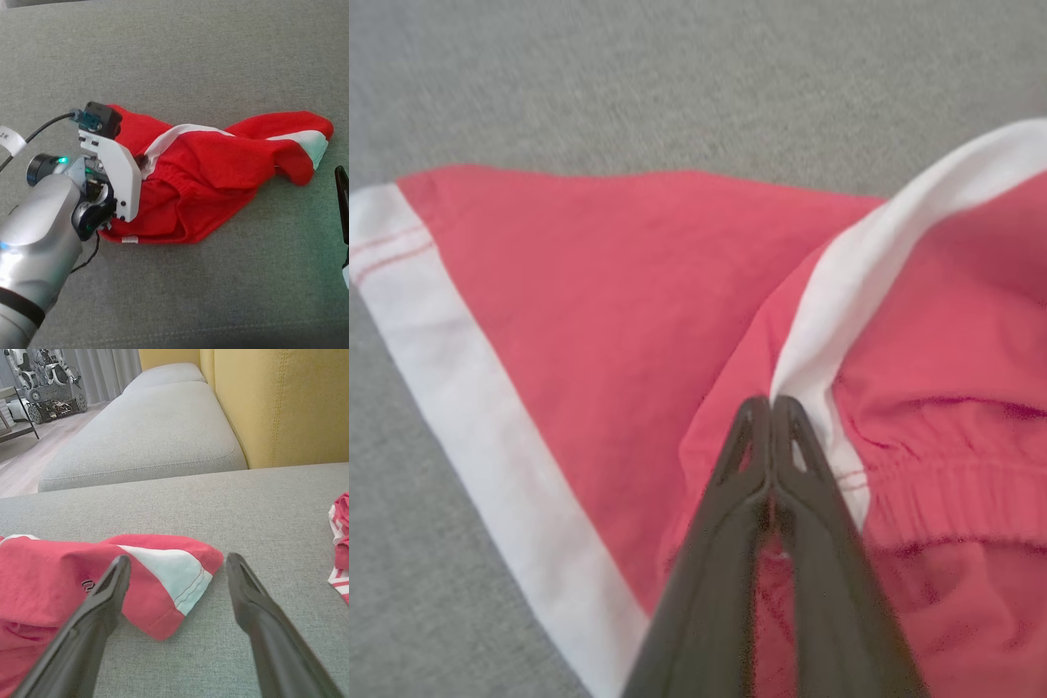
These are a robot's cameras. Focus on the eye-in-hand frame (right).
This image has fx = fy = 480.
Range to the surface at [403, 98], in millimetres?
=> 142mm, roughly.
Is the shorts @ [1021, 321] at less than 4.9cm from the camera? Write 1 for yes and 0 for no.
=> 0
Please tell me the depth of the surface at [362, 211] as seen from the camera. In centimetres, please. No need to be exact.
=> 12cm.
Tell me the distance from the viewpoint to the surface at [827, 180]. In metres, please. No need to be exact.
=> It's roughly 0.14m from the lens.
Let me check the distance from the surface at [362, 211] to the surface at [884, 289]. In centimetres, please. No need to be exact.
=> Around 12cm, point to point.
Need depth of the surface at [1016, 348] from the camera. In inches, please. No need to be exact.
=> 4in or so.
